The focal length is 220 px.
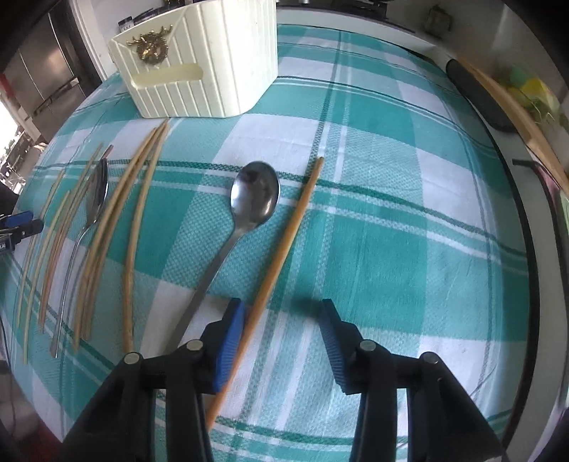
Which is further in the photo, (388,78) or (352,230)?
(388,78)

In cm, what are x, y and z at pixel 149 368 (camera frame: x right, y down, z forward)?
(-5.2, 4.8, 6.5)

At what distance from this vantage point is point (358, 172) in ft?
0.527

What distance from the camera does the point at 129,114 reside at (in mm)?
213

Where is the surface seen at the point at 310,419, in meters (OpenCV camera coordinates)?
(0.018, 0.105, 0.100)

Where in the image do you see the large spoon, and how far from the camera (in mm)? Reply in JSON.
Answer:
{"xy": [249, 210], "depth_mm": 138}

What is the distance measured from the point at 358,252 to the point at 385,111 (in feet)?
0.595

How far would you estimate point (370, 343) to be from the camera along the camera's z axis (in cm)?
7.8

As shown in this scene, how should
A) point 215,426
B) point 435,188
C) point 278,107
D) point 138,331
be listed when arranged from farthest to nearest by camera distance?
point 278,107 → point 435,188 → point 138,331 → point 215,426

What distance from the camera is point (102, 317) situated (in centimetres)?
12.1

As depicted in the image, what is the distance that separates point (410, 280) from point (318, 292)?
66 mm

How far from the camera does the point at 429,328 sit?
0.116m

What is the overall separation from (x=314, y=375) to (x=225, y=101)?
0.231 meters

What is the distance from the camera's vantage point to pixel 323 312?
11.0cm

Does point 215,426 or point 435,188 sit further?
point 435,188

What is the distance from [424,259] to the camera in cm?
13.3

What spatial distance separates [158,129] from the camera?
0.613ft

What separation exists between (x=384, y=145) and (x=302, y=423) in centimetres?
23.1
